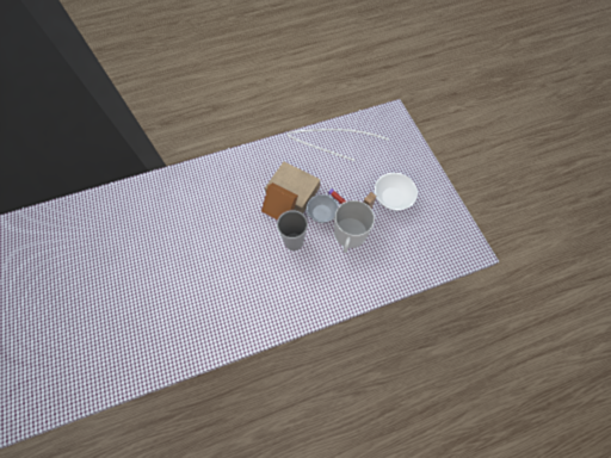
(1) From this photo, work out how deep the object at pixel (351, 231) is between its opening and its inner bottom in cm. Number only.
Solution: 9.4
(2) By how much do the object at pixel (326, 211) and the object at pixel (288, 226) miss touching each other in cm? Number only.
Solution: 4.1
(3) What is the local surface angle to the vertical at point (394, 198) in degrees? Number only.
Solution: 89
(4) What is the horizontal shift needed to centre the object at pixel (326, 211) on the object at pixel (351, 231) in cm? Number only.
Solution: 9.5
